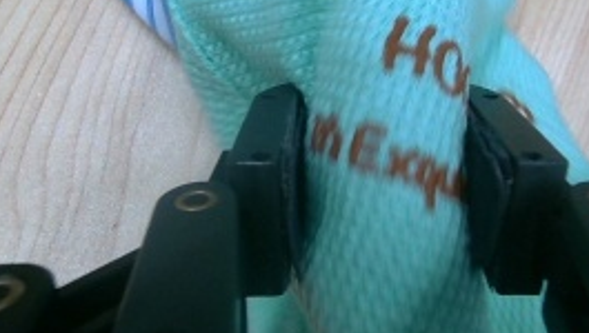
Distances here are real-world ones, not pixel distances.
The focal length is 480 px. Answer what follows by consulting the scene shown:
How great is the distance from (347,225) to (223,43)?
0.049m

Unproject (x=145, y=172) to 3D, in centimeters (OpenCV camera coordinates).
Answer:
(-3.7, 0.1, 12.6)

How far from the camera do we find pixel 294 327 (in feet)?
0.340

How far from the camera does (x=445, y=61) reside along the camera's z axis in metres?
0.079

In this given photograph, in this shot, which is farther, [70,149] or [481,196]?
[70,149]

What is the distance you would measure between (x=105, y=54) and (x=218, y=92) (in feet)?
0.138

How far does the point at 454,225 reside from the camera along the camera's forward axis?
0.082 metres

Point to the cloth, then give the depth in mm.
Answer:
(372, 87), 80 mm

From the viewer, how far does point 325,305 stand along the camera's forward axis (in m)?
0.086

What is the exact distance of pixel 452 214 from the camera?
0.082 meters

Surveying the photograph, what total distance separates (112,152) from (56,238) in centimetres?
2.4

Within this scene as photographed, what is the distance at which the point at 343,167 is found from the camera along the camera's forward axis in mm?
83

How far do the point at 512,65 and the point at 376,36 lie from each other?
5.6 cm

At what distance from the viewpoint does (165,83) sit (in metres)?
0.130

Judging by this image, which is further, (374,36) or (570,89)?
(570,89)

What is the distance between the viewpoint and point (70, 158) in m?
0.128

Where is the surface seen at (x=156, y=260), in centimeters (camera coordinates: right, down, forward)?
(-1.7, 1.2, 6.4)
